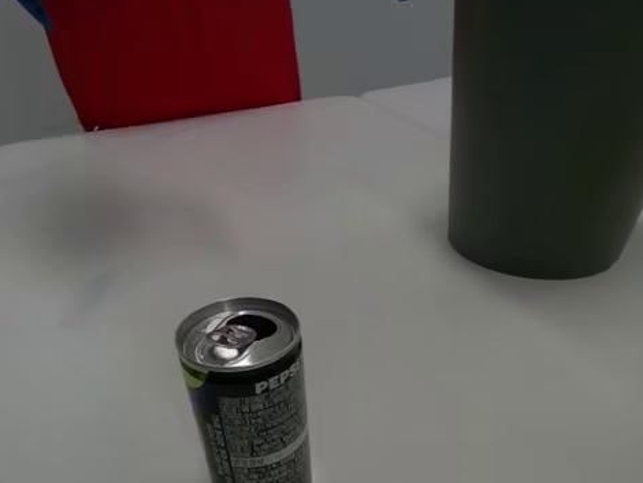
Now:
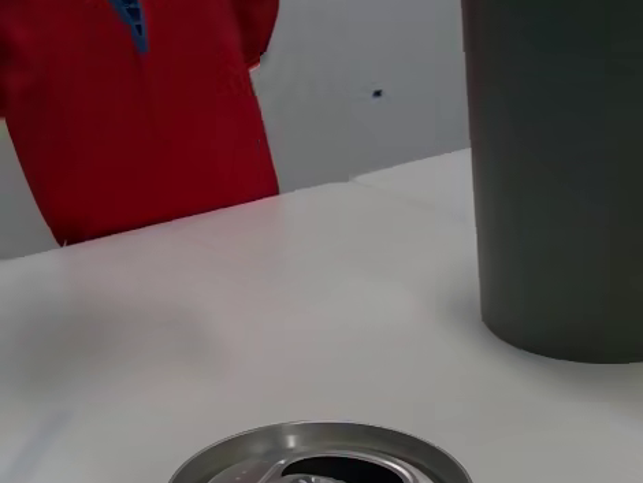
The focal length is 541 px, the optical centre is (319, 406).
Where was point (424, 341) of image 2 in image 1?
[401, 249]
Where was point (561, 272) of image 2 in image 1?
[506, 205]
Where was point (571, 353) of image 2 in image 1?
[508, 270]
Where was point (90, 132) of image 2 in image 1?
[128, 20]
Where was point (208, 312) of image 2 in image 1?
[229, 207]
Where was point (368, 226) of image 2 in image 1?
[375, 145]
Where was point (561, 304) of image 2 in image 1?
[504, 230]
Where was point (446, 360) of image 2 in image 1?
[414, 265]
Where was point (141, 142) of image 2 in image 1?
[174, 36]
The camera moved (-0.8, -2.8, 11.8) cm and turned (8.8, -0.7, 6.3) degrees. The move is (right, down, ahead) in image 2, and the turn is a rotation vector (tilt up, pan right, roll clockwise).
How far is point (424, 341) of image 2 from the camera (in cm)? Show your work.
Same point in image 1: (401, 249)
Lens distortion: small
With the camera's turn undone = (401, 249) rotated by (-8.8, 0.7, -6.3) degrees = (392, 328)
Shift in x = 392 - 424 = -32 px
Pixels from centre = 392 - 319 = 73 px
Depth = (focal length * move right - pixels from centre * move ahead) / shift = (541 * (-0.8) - 73 * 11.8) / (-32) = (-432.8 - 861.4) / (-32) = -1294.2 / (-32) = 40.4 cm
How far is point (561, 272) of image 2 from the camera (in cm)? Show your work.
Same point in image 1: (506, 205)
Lens distortion: small
With the camera's turn undone = (506, 205) rotated by (-8.8, 0.7, -6.3) degrees = (487, 276)
Shift in x = 487 - 561 = -74 px
Pixels from centre = 487 - 319 = 168 px
Depth = (focal length * move right - pixels from centre * move ahead) / shift = (541 * (-0.8) - 168 * 11.8) / (-74) = (-432.8 - 1982.4) / (-74) = -2415.2 / (-74) = 32.6 cm
